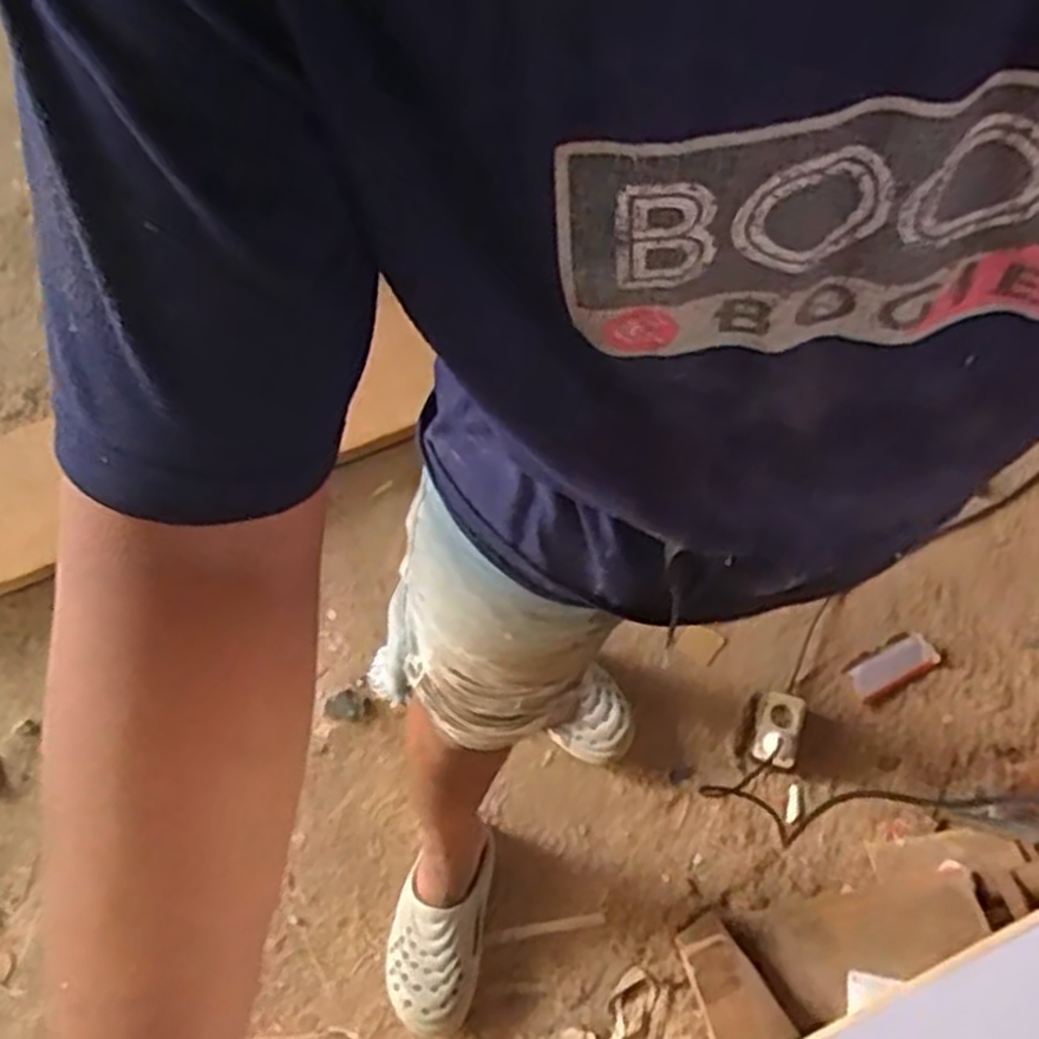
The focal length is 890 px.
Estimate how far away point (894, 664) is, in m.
1.379
